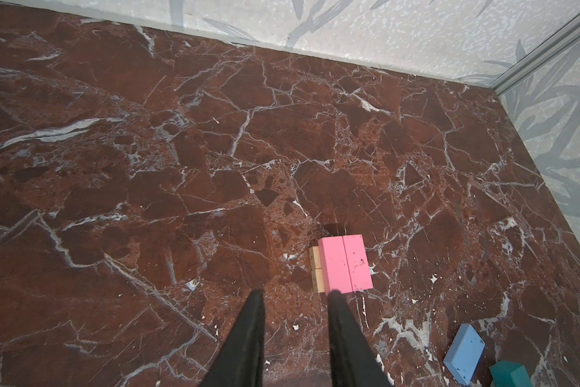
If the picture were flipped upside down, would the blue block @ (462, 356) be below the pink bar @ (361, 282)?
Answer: no
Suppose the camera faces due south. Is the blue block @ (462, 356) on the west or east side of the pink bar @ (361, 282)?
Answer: west
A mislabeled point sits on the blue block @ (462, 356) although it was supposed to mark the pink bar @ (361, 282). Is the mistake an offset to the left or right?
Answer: right
